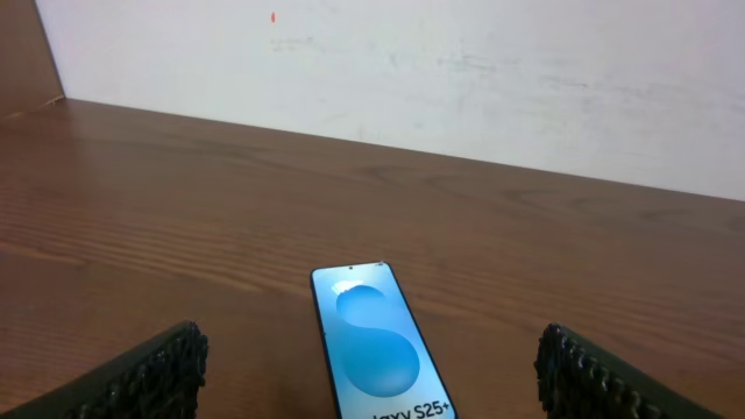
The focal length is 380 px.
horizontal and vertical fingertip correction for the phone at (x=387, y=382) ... Right by 9 mm, down by 144 mm
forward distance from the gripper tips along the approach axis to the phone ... 106 mm
